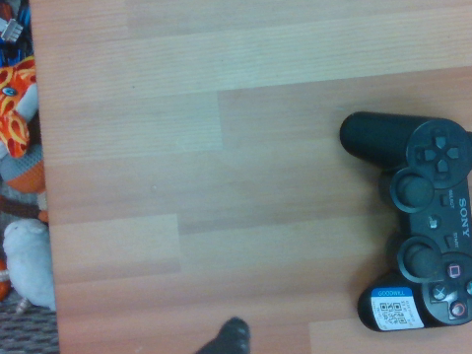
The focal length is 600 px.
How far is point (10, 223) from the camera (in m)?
0.878
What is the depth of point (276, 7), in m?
0.436
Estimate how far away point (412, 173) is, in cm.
38.4
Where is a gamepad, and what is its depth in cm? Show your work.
Position in the image: (437, 285)
Endpoints: (410, 117), (432, 327)
Apparent size = √((432 − 410)² + (327 − 117)²) = 211 px
Actual size ≈ 13.4 cm
Depth = focal length × actual size ÷ apparent size = 600 × 13.4 ÷ 211 = 38.1 cm
